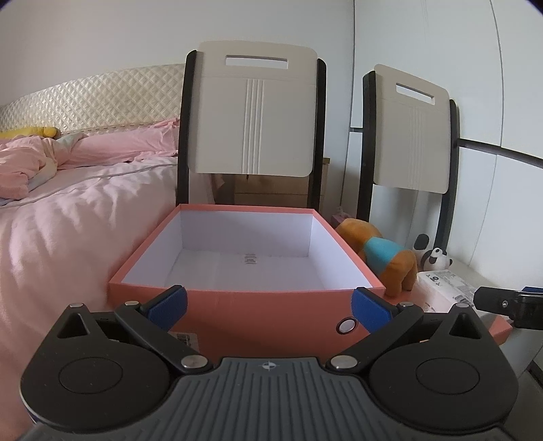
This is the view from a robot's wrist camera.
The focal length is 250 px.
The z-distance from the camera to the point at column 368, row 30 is 1.024m.
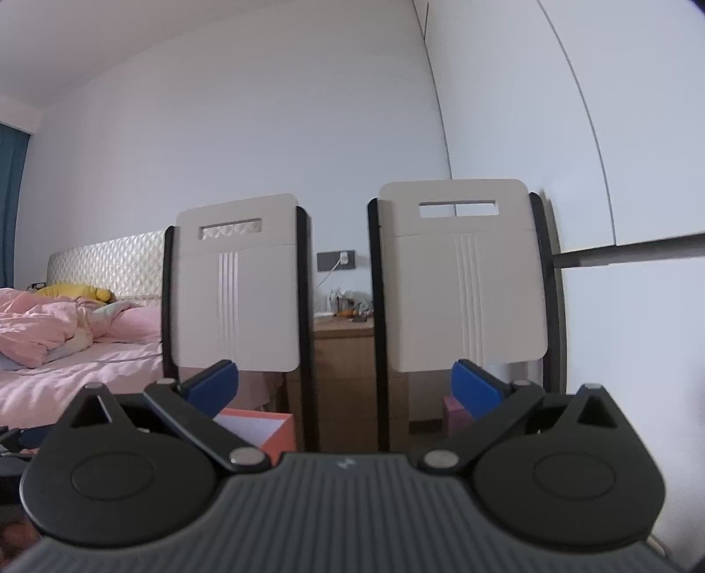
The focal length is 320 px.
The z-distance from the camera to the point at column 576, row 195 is 0.431m.
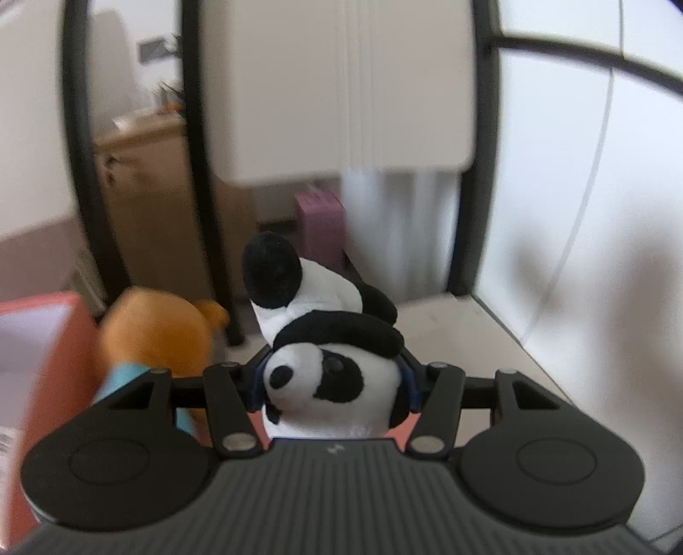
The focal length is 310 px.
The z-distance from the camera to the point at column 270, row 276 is 0.123m.
